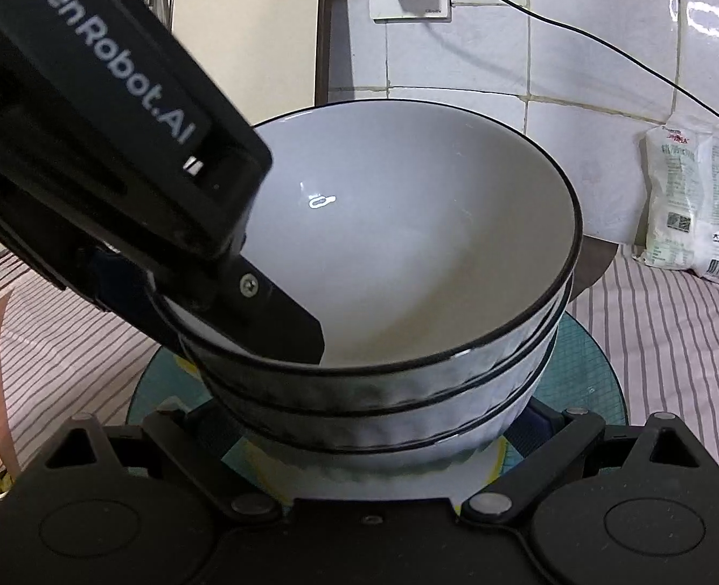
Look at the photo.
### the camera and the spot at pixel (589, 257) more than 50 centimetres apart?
No

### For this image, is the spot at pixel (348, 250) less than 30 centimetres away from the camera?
Yes

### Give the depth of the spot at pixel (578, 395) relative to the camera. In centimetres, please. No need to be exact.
14 centimetres

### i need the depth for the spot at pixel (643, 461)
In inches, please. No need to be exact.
2 inches

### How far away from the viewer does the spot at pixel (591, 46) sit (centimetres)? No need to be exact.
27 centimetres

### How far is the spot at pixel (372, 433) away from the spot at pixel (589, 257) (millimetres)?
326 millimetres

